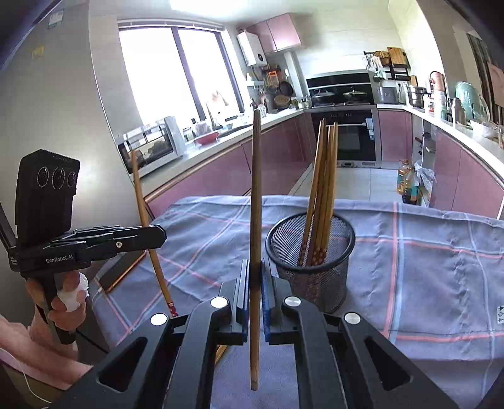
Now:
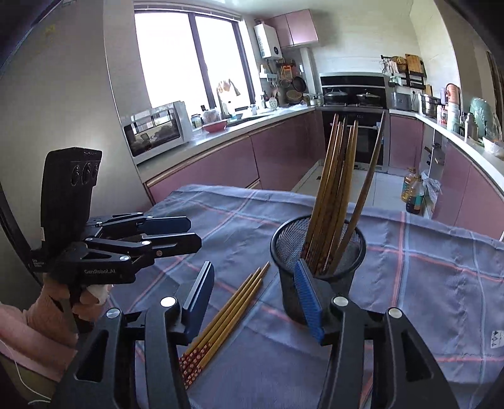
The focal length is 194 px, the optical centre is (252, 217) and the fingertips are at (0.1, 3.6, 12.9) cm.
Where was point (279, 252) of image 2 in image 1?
[276, 251]
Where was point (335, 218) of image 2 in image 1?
[323, 214]
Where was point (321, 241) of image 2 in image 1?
[313, 237]
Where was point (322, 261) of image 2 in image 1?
[316, 255]
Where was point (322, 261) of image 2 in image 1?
[316, 256]
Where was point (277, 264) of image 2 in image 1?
[273, 260]
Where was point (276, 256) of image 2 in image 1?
[271, 253]
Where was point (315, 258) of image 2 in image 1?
[310, 253]
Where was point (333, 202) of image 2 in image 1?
[320, 199]
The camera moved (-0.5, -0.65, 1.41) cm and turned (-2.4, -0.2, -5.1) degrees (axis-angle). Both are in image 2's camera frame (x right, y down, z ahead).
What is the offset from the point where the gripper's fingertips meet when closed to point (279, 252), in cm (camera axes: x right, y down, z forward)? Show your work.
In image 1: (276, 251)
Lens distortion: small
Without the rotation = (276, 251) rotated by (2.4, 0.2, 5.1) degrees = (274, 245)
Shift in y = 245 - 252 = -7 px, too small to triangulate
Depth ≈ 18.4 cm
Right of the camera = (x - centre x) × depth / focal length = (279 - 252) × 18.4 / 194 = 2.6 cm
Down from the camera = (y - centre y) × depth / focal length = (252 - 217) × 18.4 / 194 = 3.3 cm
From the fingertips = (right, down, depth) - fingertips = (2.6, 3.3, 18.4) - (0.1, 3.6, 12.9) = (2.5, -0.3, 5.5) cm
If I closed now, would that point be between the fingertips? no
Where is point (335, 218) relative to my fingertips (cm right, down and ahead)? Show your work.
In image 1: (323, 214)
Lens distortion: too large to triangulate
Depth ≈ 18.2 cm
Right of the camera ≈ 8.2 cm
Down from the camera ≈ 0.1 cm
From the fingertips = (right, down, depth) - fingertips = (8.2, 0.1, 18.2) - (0.1, 3.6, 12.9) = (8.1, -3.5, 5.3) cm
If I closed now, would that point be between the fingertips? no
